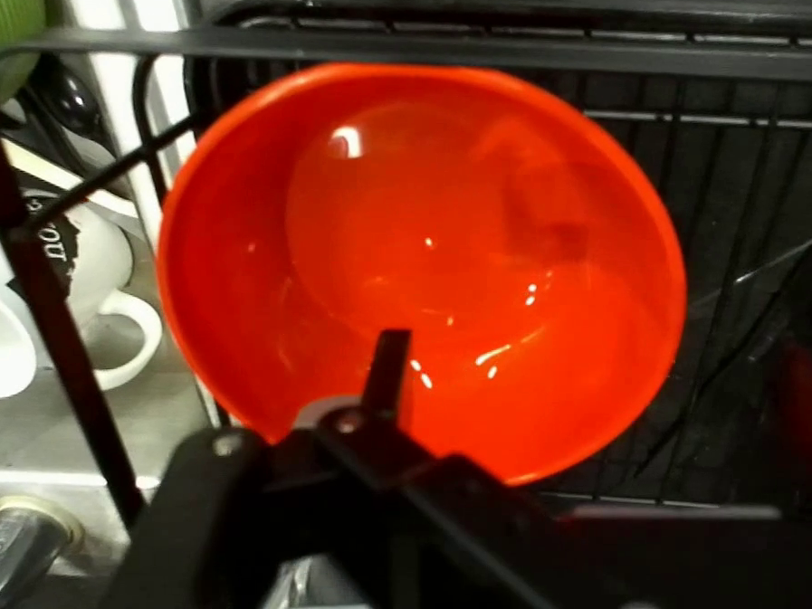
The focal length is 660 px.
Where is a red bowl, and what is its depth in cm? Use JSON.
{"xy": [402, 195], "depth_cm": 20.7}
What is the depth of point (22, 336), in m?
0.353
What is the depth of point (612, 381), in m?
0.198
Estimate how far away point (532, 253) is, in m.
0.212
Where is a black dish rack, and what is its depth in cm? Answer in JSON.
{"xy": [804, 128], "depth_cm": 20.6}
